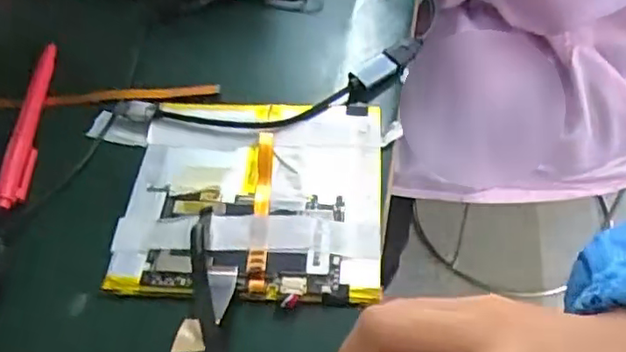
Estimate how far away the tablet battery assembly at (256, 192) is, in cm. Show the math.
Opposite edges: (87, 135), (383, 137)
Actual size ≈ 15.3 cm
Size in the image = √((383 - 87)² + (137 - 135)²) = 296 px
Focal length ≈ 630 px
Depth = focal length · actual size / size in the image = 630 · 15.3 / 296 = 32.6 cm
